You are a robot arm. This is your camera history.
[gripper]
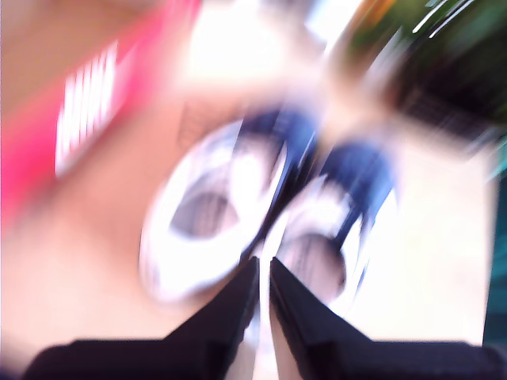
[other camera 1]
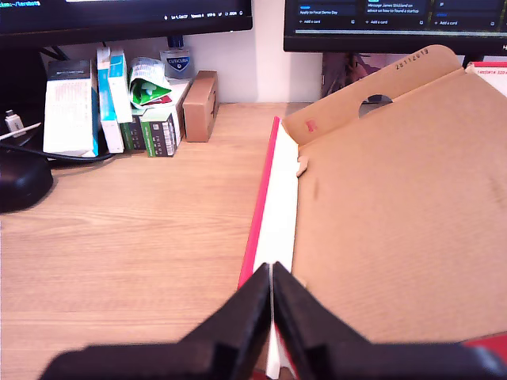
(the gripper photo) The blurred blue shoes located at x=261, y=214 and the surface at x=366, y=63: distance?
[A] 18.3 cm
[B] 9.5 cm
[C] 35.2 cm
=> C
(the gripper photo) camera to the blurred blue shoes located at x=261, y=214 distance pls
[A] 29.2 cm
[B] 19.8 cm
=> A
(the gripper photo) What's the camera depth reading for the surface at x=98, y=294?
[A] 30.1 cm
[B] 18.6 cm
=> A
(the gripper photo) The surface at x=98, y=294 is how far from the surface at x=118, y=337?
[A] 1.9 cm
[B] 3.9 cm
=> B
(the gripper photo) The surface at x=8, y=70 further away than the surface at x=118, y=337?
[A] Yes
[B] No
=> A
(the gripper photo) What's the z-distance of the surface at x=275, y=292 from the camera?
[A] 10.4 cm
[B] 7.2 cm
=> A
